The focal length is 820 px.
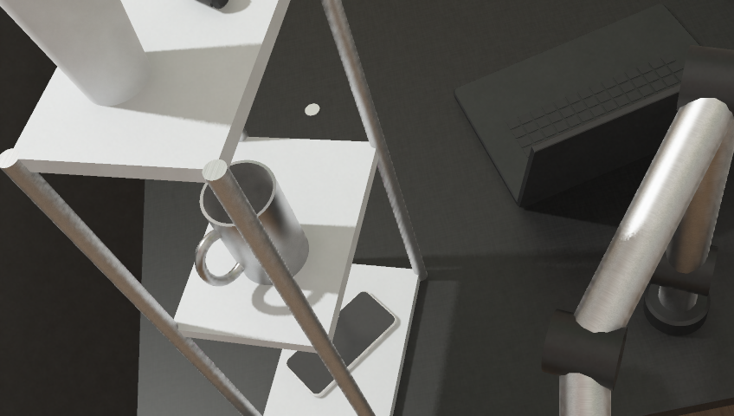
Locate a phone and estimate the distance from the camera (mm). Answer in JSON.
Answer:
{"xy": [349, 339], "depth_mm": 1050}

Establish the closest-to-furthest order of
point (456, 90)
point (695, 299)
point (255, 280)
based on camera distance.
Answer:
point (255, 280) < point (695, 299) < point (456, 90)

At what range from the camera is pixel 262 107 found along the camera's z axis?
1.342m

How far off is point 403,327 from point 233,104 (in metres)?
0.564

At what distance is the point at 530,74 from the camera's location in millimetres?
1244

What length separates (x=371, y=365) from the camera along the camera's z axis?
103.3cm

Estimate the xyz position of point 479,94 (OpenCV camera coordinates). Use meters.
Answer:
(0.171, -0.172, 1.243)

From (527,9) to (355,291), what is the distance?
1.859 feet

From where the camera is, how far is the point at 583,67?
48.39 inches

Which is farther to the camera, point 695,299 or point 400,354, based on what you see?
point 400,354

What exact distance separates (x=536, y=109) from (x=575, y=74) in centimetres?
8.5

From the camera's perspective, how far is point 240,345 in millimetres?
1107

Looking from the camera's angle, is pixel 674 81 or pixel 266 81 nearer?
pixel 674 81

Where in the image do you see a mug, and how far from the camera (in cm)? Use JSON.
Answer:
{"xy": [271, 217], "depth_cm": 72.5}

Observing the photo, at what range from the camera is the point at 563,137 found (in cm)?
91.7

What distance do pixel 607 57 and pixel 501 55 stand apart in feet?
0.529

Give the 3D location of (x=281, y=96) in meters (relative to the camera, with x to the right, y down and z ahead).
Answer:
(-0.140, -0.182, 1.346)

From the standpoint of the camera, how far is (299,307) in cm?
66.6

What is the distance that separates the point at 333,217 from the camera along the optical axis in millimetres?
827
